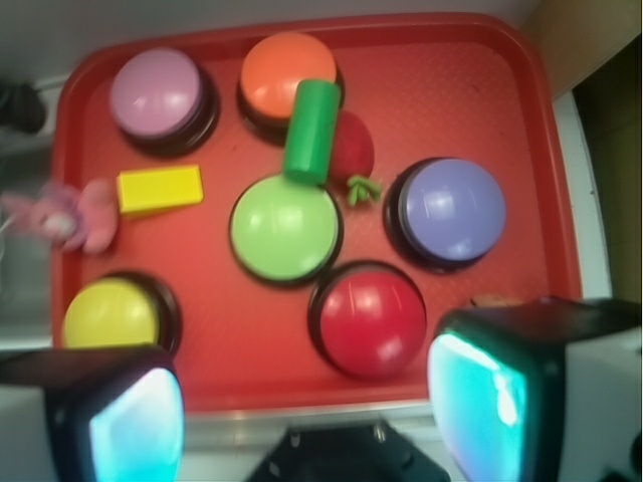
1. check: width of the cylinder @ (x=310, y=131) < 40mm? Answer in JSON.
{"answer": true}
2. Longest visible extent of the cylinder @ (x=310, y=131) (mm)? Answer in JSON.
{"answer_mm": 67}
3. At what distance from the camera does the cylinder @ (x=310, y=131) appear (mm)? Answer in JSON.
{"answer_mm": 203}
4. Need depth of the small red rounded toy @ (x=351, y=145) from the camera. (Unit: mm) Answer in JSON.
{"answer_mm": 220}
5. How long would a straight line from the small red rounded toy @ (x=351, y=145) to the cylinder @ (x=310, y=131) be (mm)? Answer in JSON.
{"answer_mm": 32}
